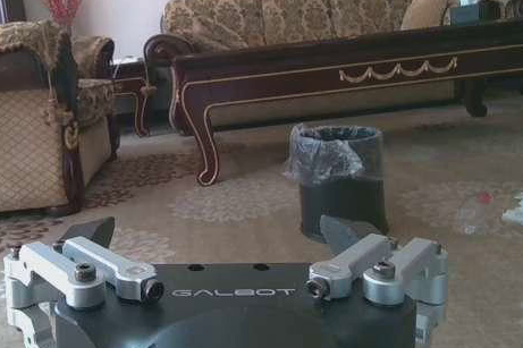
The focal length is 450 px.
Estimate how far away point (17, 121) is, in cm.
148.0
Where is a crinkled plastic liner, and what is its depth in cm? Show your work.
Pixel: (326, 153)
Endpoints: (289, 154), (380, 154)
Apparent size = 380 − 289 = 91 px
Physical size ≈ 22.1 cm
Depth = focal length × physical size ÷ apparent size = 450 × 22.1 ÷ 91 = 109.3 cm
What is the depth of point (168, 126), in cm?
333.5
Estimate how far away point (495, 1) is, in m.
2.702
